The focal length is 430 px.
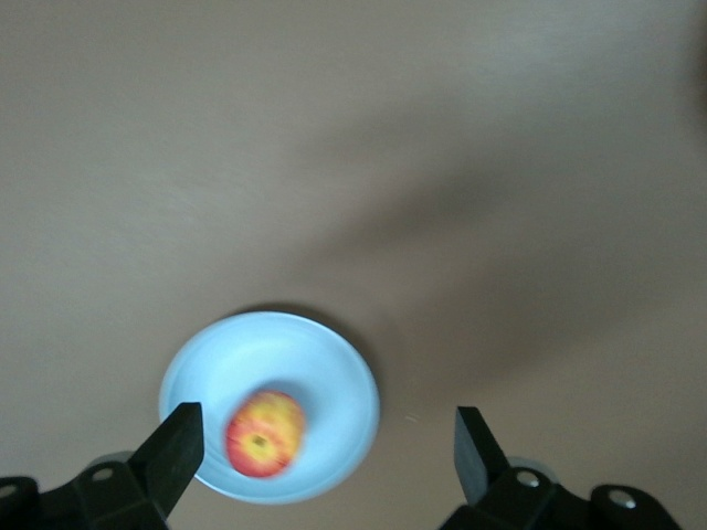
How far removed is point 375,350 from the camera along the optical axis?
1.396ft

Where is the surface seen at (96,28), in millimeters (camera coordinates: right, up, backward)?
(-210, 195, -342)

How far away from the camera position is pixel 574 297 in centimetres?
43.3

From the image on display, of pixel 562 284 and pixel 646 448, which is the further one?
pixel 646 448

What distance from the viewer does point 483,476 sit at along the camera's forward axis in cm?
11.7

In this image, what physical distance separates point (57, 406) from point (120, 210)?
20.4 centimetres

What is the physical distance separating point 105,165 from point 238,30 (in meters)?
0.160

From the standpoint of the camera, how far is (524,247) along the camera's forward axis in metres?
0.416

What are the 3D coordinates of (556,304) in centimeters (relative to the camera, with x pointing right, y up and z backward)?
(20.2, -3.5, -43.2)

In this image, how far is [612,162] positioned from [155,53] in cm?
42.1

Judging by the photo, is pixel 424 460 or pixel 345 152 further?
pixel 424 460

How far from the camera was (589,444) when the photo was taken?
1.556 feet

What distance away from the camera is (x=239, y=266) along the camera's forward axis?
0.395 m

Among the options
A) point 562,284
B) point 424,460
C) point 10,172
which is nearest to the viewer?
point 10,172

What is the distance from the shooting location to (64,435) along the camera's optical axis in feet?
1.366

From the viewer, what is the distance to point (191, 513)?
0.449 m

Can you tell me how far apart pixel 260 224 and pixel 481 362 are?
0.260m

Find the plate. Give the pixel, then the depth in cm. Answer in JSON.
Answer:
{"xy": [320, 364], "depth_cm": 41.9}
